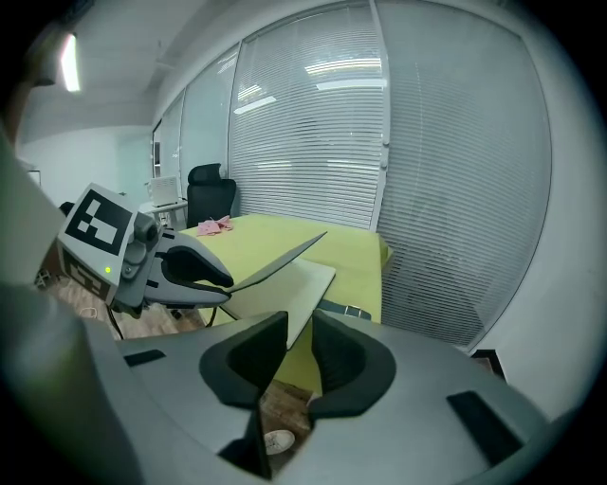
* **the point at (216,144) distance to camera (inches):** 37.2
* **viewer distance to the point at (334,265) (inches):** 13.9
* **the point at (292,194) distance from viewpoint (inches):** 31.4
